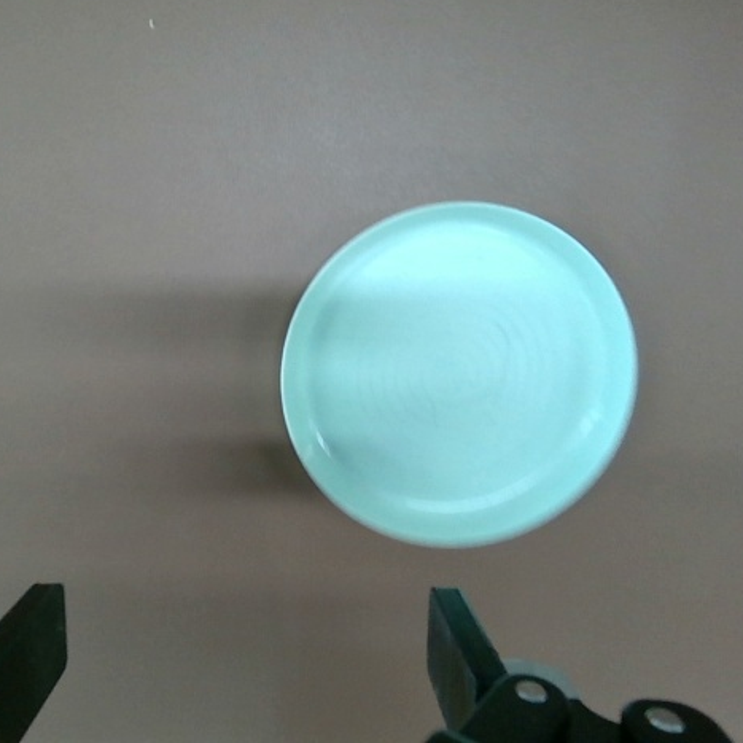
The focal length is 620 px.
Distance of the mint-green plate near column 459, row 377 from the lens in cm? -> 33.8 centimeters
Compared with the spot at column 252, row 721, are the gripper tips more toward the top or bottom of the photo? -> Top
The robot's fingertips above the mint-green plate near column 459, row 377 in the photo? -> No
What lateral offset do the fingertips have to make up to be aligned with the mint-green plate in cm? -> Right by 10.4 centimeters
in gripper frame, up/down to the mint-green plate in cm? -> Up by 4.1 centimeters
